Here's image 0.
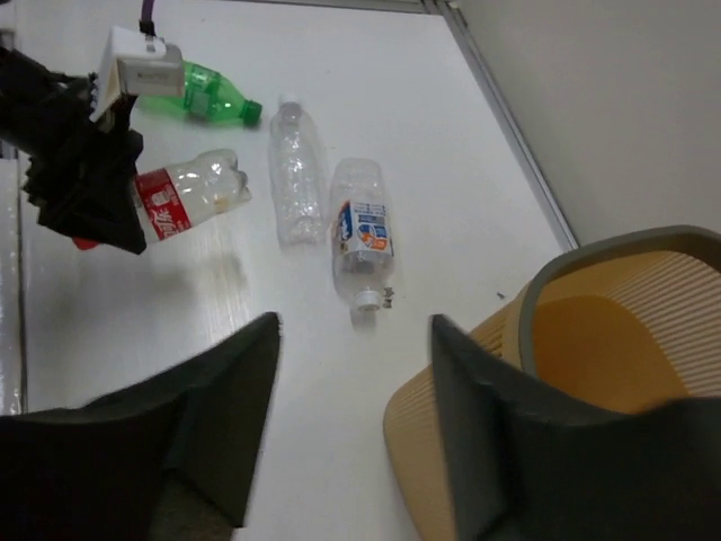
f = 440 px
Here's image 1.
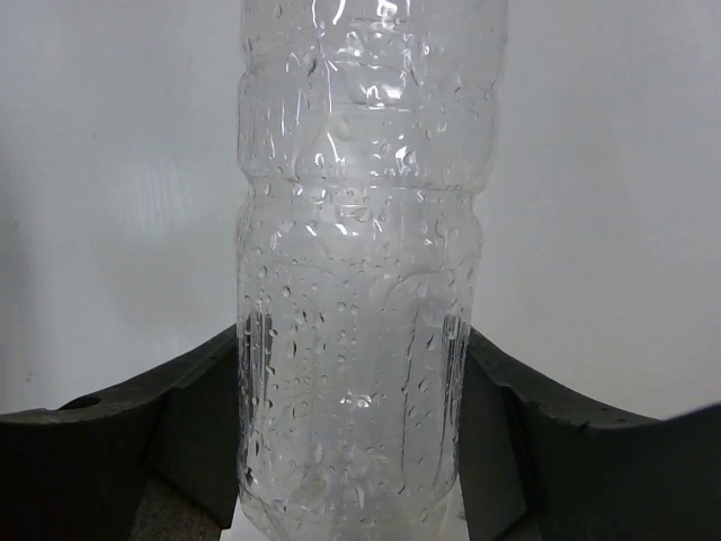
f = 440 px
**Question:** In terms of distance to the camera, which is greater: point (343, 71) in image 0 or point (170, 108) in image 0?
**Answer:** point (343, 71) in image 0

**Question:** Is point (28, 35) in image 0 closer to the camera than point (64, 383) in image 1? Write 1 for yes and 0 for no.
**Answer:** 0

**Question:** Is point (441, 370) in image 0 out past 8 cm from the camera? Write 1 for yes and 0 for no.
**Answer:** 1

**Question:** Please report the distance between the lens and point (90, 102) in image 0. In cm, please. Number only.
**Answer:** 31.5

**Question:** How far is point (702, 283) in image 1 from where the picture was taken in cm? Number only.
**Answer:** 29.9

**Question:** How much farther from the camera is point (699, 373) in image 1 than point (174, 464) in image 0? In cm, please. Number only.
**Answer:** 22.5

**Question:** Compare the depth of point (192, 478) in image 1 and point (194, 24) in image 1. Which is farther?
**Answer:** point (194, 24) in image 1

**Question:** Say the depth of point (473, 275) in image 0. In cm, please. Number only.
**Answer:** 61.6

